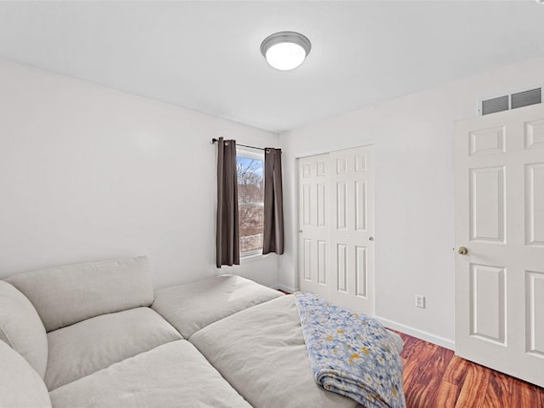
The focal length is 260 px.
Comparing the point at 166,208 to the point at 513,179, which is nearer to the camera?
the point at 513,179

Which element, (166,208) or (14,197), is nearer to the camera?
(14,197)

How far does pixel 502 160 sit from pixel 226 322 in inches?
93.0

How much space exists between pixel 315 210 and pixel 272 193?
2.14 feet

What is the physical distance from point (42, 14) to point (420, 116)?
9.53ft

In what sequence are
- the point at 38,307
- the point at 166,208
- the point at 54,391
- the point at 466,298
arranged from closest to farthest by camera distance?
1. the point at 54,391
2. the point at 38,307
3. the point at 466,298
4. the point at 166,208

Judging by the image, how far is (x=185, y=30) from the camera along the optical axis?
158 centimetres

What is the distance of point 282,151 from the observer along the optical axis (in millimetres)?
3836

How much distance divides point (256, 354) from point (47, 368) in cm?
107

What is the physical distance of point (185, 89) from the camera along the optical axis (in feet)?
7.81

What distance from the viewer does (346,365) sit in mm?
1191

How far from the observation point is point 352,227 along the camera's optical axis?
121 inches

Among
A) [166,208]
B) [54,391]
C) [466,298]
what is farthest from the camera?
[166,208]

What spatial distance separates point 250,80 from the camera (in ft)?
7.28

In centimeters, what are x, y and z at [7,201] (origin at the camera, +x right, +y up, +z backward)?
(-192, 2, -189)

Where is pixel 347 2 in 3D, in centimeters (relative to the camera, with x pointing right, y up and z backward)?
(40, 107, -137)

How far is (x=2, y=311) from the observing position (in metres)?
1.25

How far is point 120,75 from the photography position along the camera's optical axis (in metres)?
2.12

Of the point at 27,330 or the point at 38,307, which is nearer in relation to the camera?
the point at 27,330

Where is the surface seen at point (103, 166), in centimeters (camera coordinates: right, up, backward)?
(-150, 33, -231)

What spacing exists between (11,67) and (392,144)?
3.26m

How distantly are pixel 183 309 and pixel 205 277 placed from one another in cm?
96

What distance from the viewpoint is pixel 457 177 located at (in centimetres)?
216
